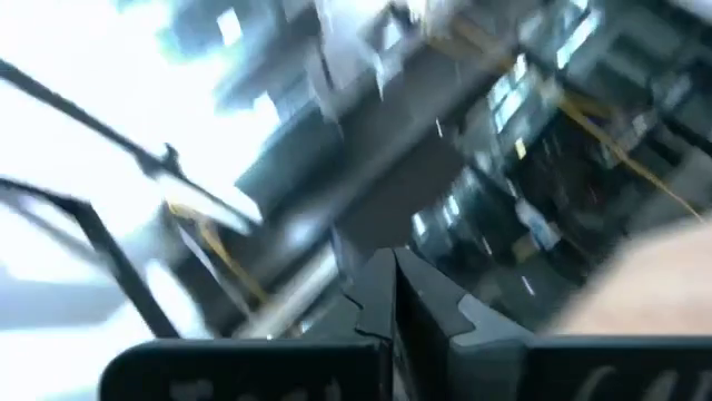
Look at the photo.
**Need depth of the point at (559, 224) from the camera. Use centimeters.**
Around 314.1 centimeters

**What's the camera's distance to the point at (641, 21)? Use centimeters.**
Around 337.6 centimeters

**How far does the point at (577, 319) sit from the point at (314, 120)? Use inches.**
Around 110.7 inches

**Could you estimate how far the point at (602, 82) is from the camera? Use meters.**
Around 3.351 meters

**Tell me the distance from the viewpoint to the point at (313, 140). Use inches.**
Around 119.6 inches

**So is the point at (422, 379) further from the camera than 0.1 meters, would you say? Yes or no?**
No

